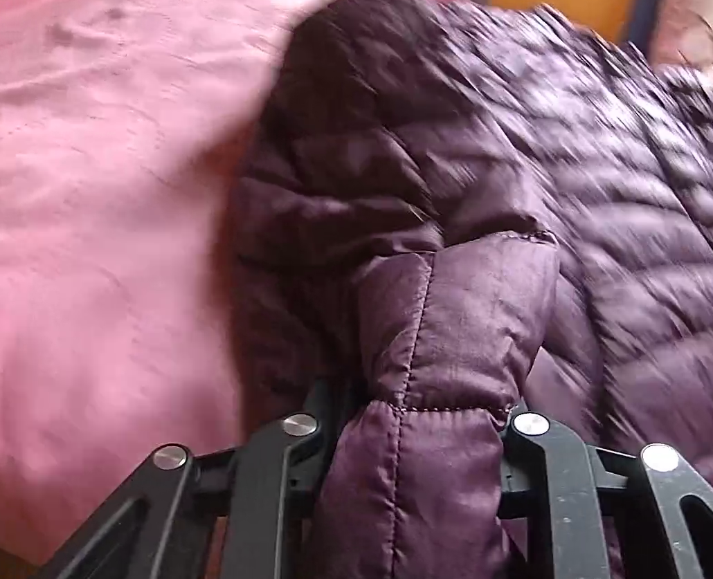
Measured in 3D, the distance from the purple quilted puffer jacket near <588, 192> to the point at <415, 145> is 12.1 centimetres.
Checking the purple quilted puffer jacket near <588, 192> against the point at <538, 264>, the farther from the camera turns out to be the purple quilted puffer jacket near <588, 192>.
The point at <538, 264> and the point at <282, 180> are 11.0 centimetres apart.
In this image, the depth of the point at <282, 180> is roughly 17.6 centimetres.
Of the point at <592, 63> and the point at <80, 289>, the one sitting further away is the point at <592, 63>.
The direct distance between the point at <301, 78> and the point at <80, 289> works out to 14.1 centimetres.
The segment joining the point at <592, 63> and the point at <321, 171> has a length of 36.9 centimetres.
